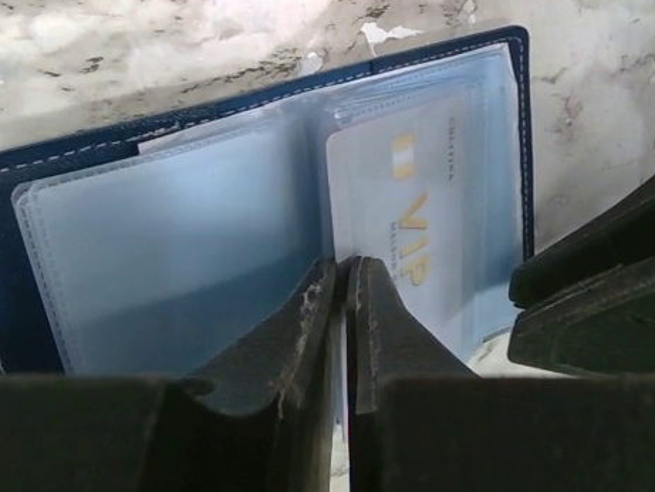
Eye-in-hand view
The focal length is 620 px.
### To slide the card holder at (87, 186) to the nearest side edge of the photo, which way should it move, left or right?
left

### Suppose the robot wants the card holder at (87, 186) dead centre in its view. Should it rotate the camera right or left?
left

